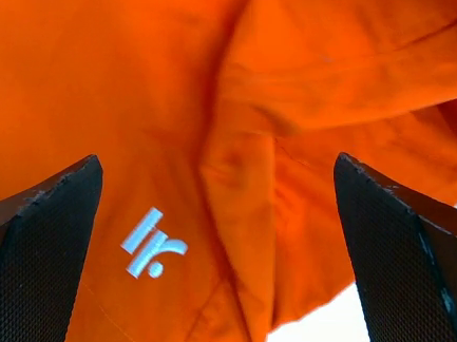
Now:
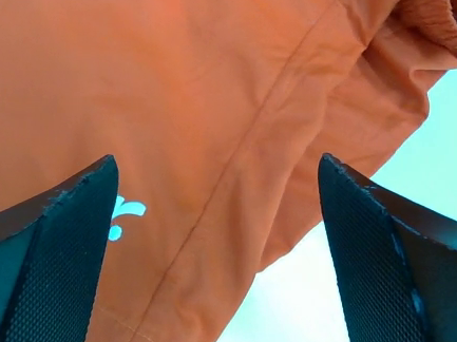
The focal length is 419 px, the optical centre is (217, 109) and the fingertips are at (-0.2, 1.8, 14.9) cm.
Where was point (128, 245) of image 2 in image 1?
[167, 283]
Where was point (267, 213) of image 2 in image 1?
[306, 258]
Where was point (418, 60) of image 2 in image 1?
out of view
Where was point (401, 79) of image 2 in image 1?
out of view
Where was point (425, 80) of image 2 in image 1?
out of view
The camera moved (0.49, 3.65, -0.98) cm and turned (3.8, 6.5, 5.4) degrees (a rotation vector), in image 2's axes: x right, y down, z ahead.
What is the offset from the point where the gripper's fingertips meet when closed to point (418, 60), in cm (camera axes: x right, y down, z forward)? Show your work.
In image 1: out of view, so can't triangulate
Depth by eye ≈ 27.6 cm
Right of the camera ≈ 13.4 cm
Down from the camera ≈ -3.2 cm
From the fingertips = (right, down, depth) − fingertips = (13.4, -3.2, 27.6) − (-0.2, 1.8, 14.9) = (13.6, -5.0, 12.7) cm
Would the fingertips close on that exact spot? no
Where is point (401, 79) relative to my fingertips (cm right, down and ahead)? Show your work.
In image 1: out of view, so can't triangulate
Depth by eye ≈ 27.9 cm
Right of the camera = (x − centre x) × depth ÷ focal length = (401 − 217) × 27.9 ÷ 419 = 12.3 cm
Down from the camera = (y − centre y) × depth ÷ focal length = (79 − 109) × 27.9 ÷ 419 = -2.0 cm
From the fingertips = (right, down, depth) − fingertips = (12.3, -2.0, 27.9) − (-0.2, 1.8, 14.9) = (12.5, -3.8, 13.0) cm
Would the fingertips close on that exact spot? no
